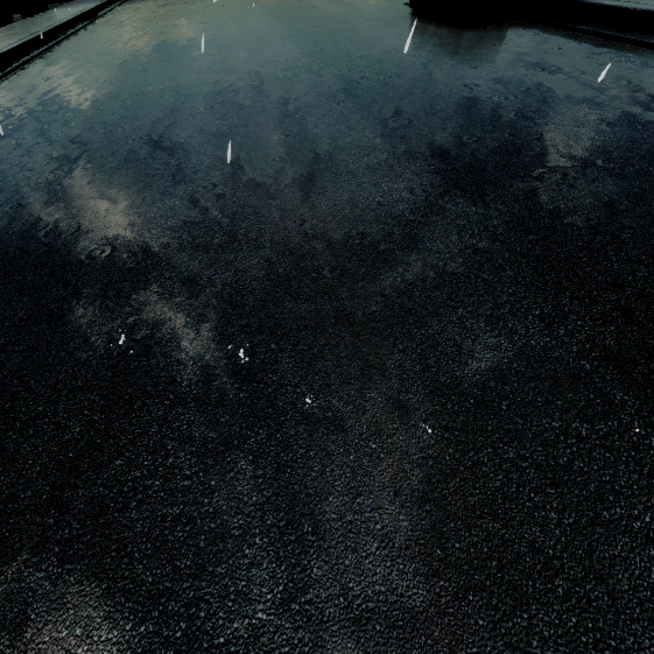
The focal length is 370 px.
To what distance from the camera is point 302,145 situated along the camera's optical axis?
13.1 feet

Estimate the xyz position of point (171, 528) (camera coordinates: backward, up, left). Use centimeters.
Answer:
(-136, -77, 59)

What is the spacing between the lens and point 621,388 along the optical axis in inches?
66.3

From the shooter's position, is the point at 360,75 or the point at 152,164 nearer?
the point at 152,164

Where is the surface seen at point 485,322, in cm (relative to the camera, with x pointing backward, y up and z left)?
(-202, 2, -83)

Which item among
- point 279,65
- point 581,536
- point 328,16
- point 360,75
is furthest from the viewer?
point 328,16

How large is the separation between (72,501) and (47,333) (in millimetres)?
1193

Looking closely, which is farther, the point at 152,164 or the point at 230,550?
the point at 152,164

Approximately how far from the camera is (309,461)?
1524 mm

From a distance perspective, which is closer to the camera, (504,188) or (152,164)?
(504,188)

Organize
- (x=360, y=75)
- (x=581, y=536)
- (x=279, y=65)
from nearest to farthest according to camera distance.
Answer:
(x=581, y=536) < (x=360, y=75) < (x=279, y=65)

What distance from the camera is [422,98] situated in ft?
15.5

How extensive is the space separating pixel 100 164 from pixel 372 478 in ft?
14.6

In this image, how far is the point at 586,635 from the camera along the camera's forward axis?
109cm

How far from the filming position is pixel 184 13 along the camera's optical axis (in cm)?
1406

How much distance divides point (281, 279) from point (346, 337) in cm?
67

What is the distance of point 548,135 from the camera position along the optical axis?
3.65 m

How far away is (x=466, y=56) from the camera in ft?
19.5

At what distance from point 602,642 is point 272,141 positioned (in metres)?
4.46

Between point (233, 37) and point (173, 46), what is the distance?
1.49 metres

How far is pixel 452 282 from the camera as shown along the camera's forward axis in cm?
227

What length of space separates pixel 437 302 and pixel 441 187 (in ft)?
4.61

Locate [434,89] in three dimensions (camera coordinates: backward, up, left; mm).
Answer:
(-4953, 3000, -1347)
